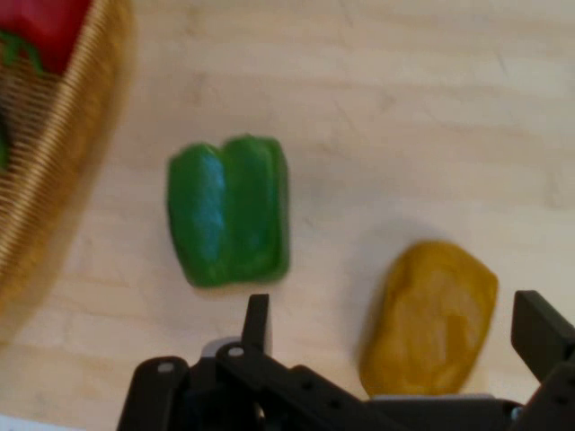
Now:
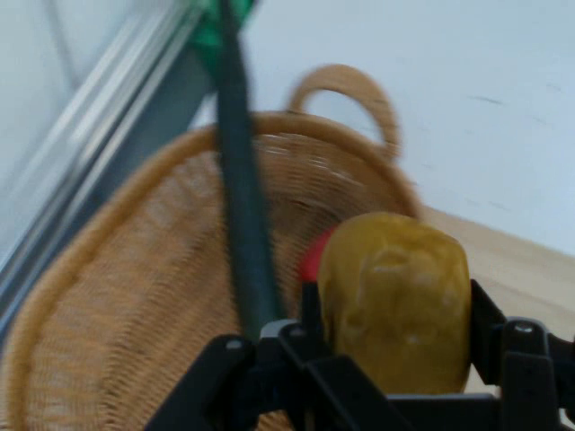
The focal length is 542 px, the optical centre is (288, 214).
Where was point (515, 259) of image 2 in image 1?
out of view
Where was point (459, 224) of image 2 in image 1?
out of view
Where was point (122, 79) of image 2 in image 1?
out of view
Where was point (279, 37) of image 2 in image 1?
out of view
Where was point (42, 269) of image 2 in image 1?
out of view
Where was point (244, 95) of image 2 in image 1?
out of view
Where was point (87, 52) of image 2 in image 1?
out of view
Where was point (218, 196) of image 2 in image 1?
out of view
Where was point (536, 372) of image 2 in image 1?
on the gripper
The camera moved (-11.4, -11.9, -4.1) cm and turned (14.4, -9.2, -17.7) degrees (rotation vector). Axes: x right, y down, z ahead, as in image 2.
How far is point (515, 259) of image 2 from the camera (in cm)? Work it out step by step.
Same point in image 1: out of view, so can't triangulate
Estimated depth: about 45.9 cm
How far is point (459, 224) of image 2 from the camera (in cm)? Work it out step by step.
Same point in image 1: out of view, so can't triangulate
Estimated depth: about 48.3 cm
